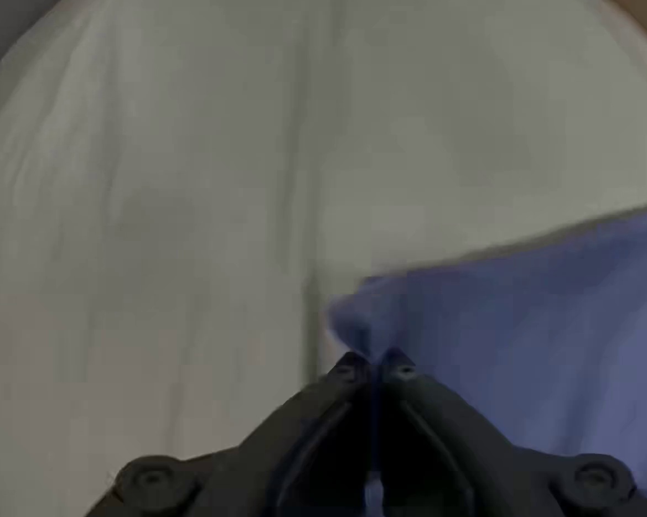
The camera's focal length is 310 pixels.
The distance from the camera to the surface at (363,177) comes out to one hundred sixty-five millimetres.
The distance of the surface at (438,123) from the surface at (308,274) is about one hundred twenty-nine millimetres.
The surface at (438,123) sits one hundred eighty-one millimetres from the camera.
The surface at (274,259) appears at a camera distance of one hundred forty-eight millimetres.
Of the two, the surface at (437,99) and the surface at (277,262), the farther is the surface at (437,99).
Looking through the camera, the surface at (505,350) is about one hundred fifty-two millimetres away.
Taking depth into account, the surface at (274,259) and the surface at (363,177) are sixty-five millimetres apart.
